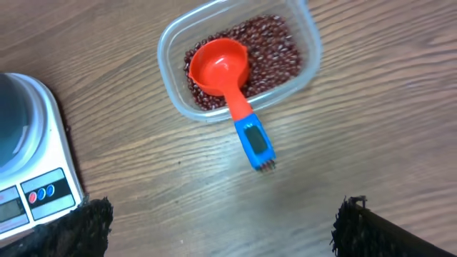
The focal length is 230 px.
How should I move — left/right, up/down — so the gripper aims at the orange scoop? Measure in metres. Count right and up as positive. (-0.010, 0.024)
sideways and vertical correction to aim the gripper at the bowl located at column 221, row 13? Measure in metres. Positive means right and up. (-0.007, 0.079)
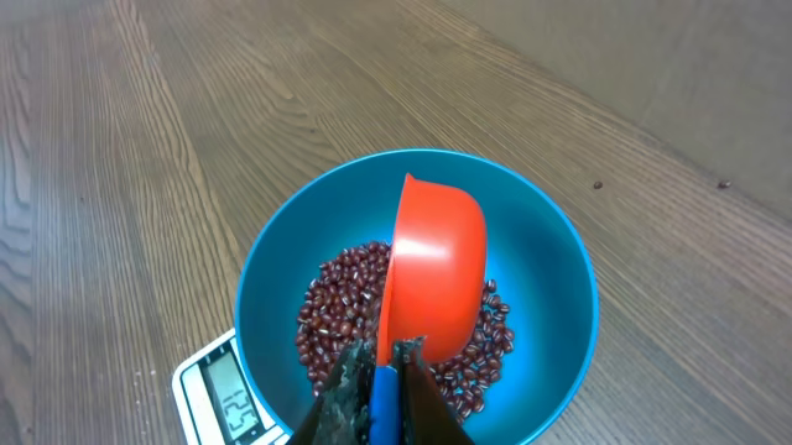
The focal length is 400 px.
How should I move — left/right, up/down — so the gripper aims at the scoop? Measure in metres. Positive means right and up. (0.013, 0.014)
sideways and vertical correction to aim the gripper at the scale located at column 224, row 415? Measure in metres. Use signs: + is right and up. (-0.102, -0.137)
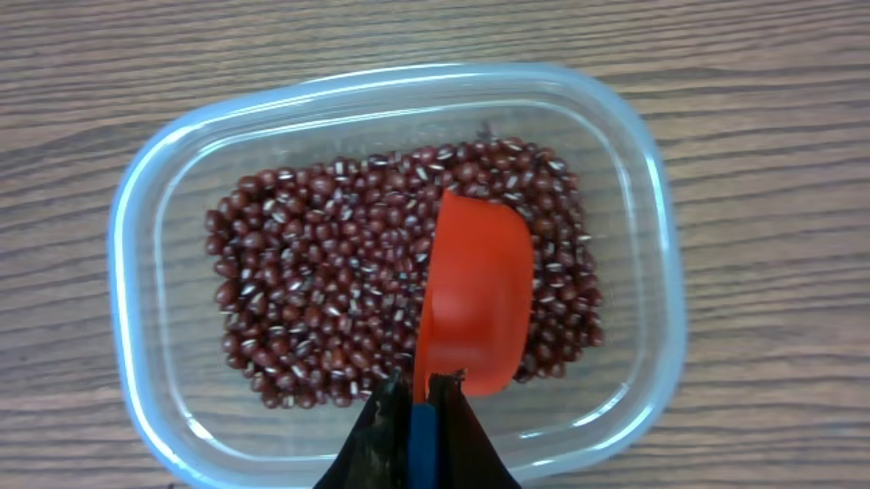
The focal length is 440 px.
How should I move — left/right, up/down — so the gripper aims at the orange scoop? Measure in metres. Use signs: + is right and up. (0.012, 0.013)
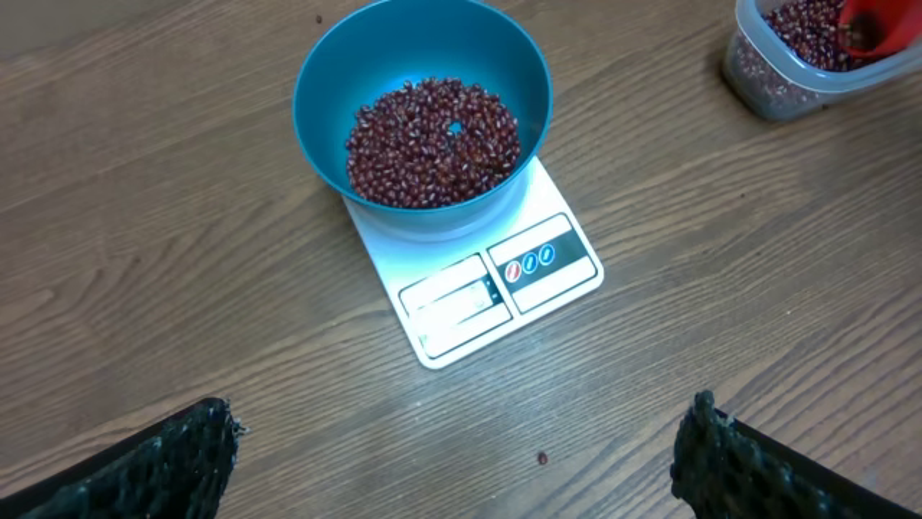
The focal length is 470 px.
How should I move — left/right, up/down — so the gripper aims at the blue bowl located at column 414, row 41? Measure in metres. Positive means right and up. (-0.037, 0.066)
